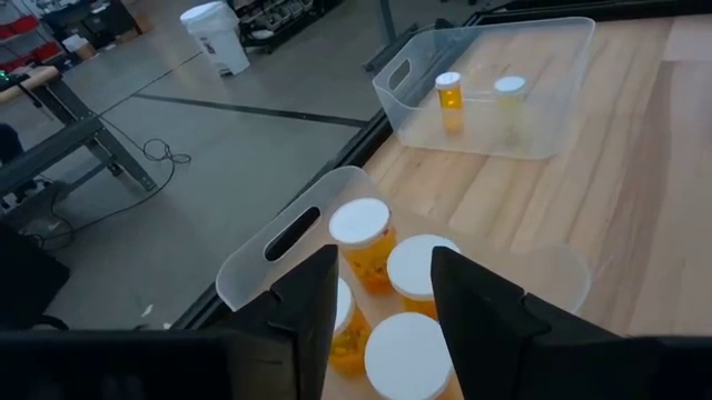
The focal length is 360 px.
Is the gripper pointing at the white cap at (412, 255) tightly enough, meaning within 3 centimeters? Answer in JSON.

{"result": false}

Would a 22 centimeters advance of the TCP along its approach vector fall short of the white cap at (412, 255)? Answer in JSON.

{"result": false}

